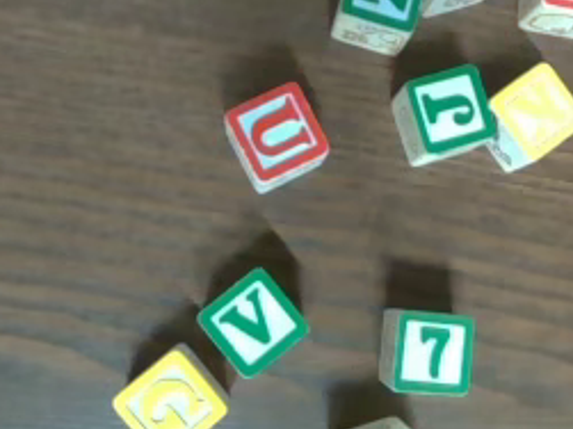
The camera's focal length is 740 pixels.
Prompt: Check: pixel x=94, y=270 nearer than 0.49m to camera? Write 1 for yes and 0 for no.
Response: 1

Prompt: Less than 0.2m from the camera: is that where pixel x=58, y=90 is? Write 1 for yes and 0 for no.
Response: 0

Prompt: I need the actual distance from pixel x=279, y=190 to pixel x=215, y=110, not the on-screen one.
Response: Approx. 0.042m.

Prompt: What's the z-distance of pixel x=569, y=286 from the camera?
Response: Approx. 0.311m.

Prompt: Please compute the straight-line distance between pixel x=58, y=90 and pixel x=147, y=33.
Response: Approx. 0.042m.

Prompt: Tell me the distance between the camera and pixel x=215, y=110.
Response: Approx. 0.309m.

Prompt: I'm checking: pixel x=521, y=14 further than 0.5m from the camera? Write 1 for yes and 0 for no.
Response: 0

